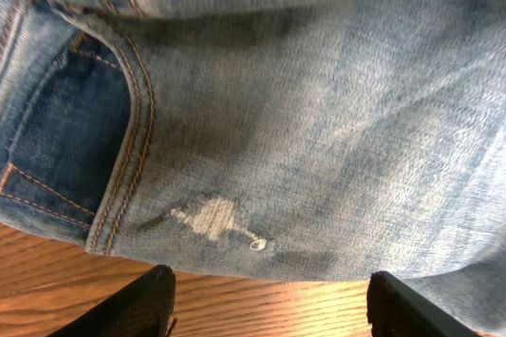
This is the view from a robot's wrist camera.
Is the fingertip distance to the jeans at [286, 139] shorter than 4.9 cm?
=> nope
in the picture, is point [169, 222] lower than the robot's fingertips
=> nope
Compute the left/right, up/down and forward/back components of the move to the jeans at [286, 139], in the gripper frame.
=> right by 0.7 cm, up by 2.2 cm, forward by 6.7 cm
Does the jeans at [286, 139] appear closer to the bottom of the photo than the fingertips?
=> nope
